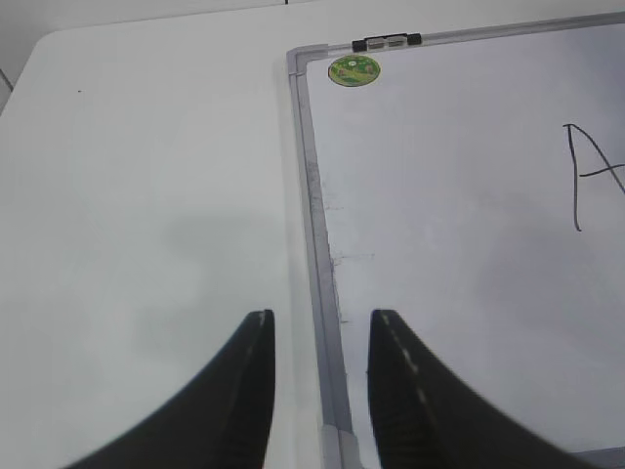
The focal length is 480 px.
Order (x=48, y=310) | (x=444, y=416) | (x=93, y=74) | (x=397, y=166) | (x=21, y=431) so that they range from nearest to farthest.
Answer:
1. (x=444, y=416)
2. (x=21, y=431)
3. (x=48, y=310)
4. (x=397, y=166)
5. (x=93, y=74)

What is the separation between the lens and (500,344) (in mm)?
316

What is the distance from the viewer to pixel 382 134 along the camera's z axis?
0.453 meters

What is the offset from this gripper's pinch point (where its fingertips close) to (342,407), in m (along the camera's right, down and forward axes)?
(0.016, 0.085, 0.177)

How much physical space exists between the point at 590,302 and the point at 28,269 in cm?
41.7

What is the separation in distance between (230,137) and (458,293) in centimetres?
25.8

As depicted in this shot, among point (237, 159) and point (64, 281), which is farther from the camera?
point (237, 159)

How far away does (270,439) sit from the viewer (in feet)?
0.951

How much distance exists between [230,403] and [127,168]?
412mm

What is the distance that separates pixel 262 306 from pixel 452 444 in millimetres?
289

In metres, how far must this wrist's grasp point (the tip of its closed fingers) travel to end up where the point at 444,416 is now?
0.051

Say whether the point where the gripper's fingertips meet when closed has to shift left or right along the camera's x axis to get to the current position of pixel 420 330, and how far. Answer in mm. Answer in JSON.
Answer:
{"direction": "right", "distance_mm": 71}

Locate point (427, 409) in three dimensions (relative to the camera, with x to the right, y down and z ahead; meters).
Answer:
(0.018, 0.030, 0.075)

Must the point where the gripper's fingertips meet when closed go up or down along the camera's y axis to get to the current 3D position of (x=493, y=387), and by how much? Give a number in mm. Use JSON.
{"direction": "down", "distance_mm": 73}

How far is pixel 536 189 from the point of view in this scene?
1.300ft

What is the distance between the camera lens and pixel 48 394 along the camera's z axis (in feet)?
1.041

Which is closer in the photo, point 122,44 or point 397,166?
point 397,166

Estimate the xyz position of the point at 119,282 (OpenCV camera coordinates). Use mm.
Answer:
(-147, 49, 369)

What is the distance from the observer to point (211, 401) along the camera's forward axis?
78mm

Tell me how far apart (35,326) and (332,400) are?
0.220 m

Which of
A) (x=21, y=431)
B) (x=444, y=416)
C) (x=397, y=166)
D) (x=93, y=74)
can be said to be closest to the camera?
(x=444, y=416)

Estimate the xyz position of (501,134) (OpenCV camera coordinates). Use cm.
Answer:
(17.2, -7.7, 44.0)

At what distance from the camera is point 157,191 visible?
42.7 centimetres

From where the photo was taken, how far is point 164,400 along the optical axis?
310mm

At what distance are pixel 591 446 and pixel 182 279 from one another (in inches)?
11.25

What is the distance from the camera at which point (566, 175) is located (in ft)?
1.321

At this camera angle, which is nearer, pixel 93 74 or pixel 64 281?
pixel 64 281
